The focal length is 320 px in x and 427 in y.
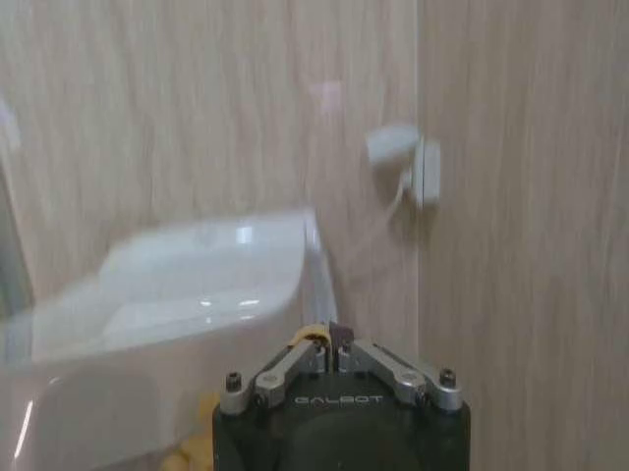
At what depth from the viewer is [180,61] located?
67.7 cm

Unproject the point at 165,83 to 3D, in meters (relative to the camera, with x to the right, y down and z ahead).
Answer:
(-0.326, -0.255, 0.682)

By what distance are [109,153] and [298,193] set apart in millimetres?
420

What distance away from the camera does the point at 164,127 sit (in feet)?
2.29

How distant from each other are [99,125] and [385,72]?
2.056 ft

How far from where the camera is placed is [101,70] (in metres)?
0.68

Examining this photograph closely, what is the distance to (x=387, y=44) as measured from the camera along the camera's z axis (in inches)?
26.58

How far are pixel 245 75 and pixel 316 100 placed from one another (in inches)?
6.28

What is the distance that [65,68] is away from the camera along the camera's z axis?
673 millimetres

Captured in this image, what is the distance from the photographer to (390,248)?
2.463ft

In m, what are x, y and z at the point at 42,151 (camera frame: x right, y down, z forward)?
(-0.602, -0.149, 0.695)

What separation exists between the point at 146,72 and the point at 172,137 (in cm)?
11.2

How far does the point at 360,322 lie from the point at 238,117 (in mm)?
459

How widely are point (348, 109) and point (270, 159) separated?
0.19 meters

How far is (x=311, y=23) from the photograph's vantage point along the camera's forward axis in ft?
2.20

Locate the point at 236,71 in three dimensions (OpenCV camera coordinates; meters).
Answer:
(-0.174, -0.276, 0.684)

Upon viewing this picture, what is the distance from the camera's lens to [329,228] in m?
0.74

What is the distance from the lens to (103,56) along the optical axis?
0.67 m
